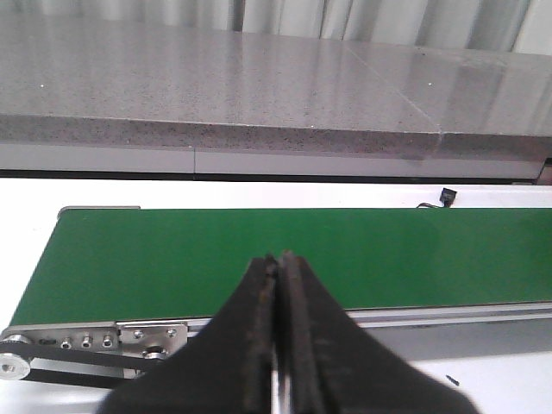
(1) Let me know whether the spot at 297,210 is farther from the camera than 110 cm. Write 1 for yes and 0 for no.
Solution: 0
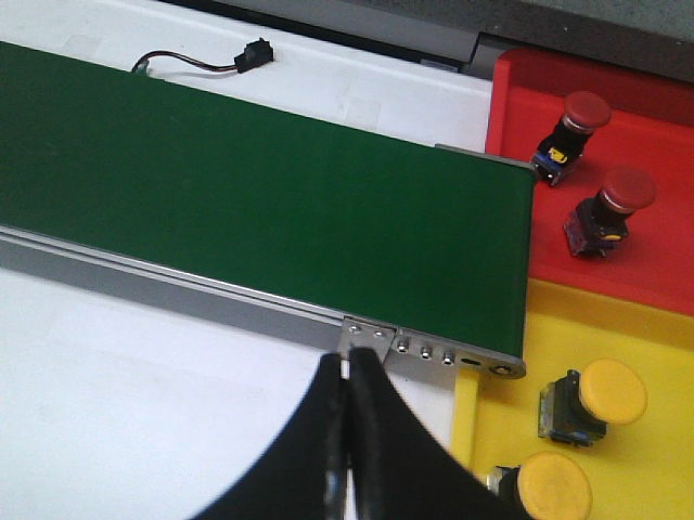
(2) Let me know whether the spot at 72,351 is farther from the camera than 30 cm. Write 1 for yes and 0 for no.
Solution: 1
